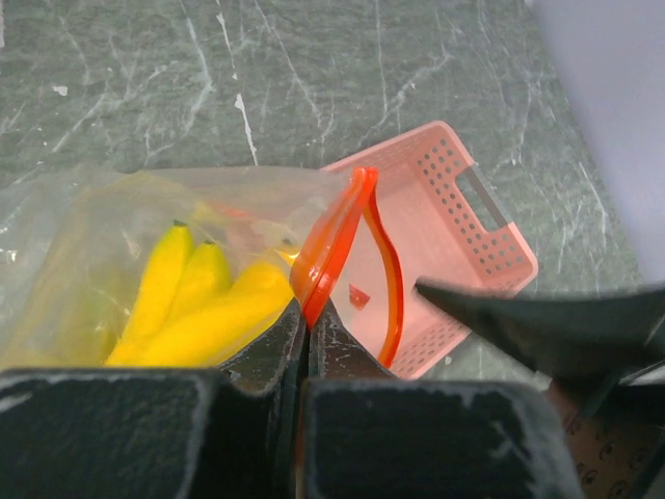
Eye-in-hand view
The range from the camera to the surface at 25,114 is 15.0 inches.
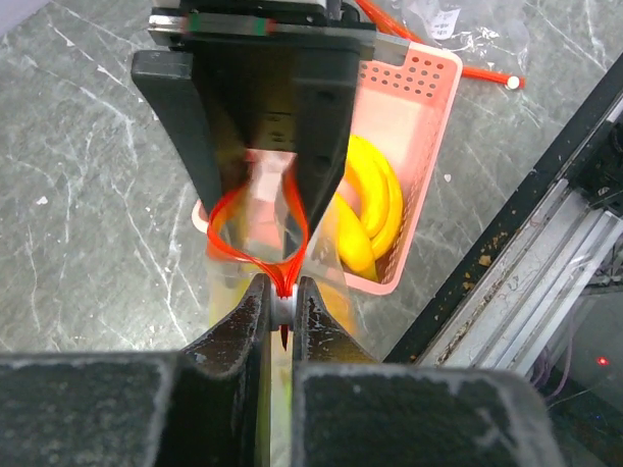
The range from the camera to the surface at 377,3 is 22.5 inches.
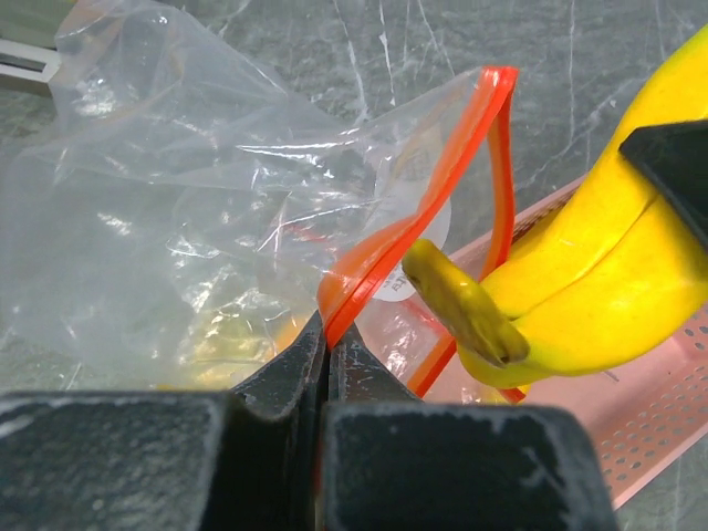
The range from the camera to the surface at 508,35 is 19.9 inches.
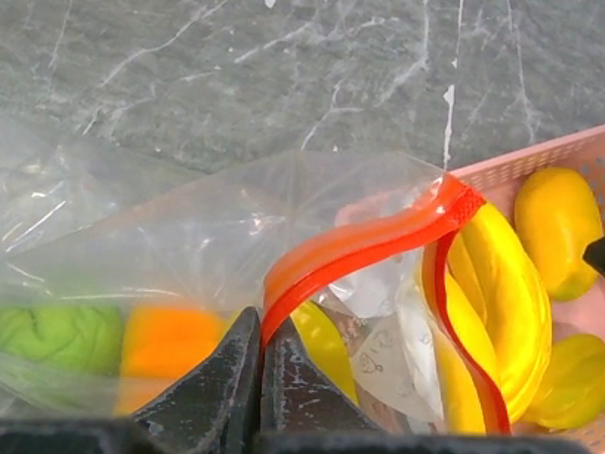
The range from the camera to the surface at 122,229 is 14.2 inches.
